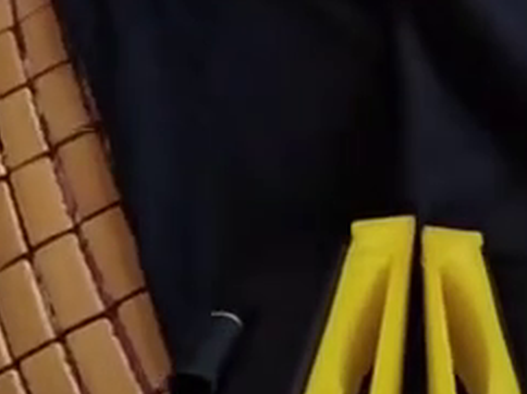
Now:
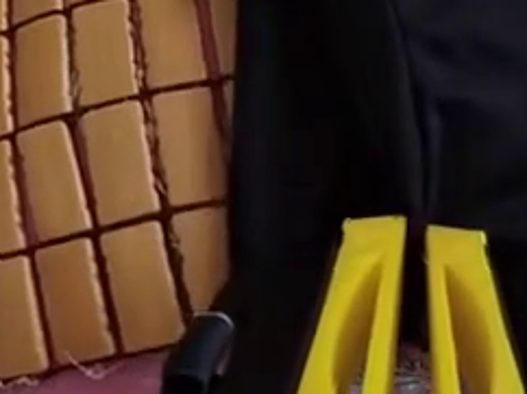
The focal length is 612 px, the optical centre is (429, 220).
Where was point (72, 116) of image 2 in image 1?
out of view
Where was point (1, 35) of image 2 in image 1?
out of view
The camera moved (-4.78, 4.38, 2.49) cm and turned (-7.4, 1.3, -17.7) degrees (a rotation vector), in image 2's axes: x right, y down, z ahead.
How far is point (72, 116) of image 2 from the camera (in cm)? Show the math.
In image 1: out of view, so can't triangulate
Estimated depth ≈ 16.2 cm
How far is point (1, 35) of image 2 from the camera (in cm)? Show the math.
In image 1: out of view, so can't triangulate
Estimated depth ≈ 16.4 cm
